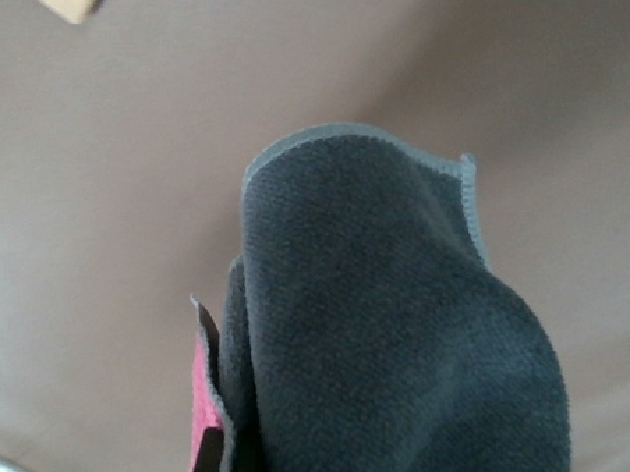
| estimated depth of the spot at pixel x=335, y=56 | 13.5 inches |
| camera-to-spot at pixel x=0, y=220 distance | 18.0 inches |
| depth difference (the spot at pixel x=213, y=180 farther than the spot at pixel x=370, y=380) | 10.6 inches |
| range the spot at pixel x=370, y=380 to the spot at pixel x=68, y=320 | 18.9 inches |
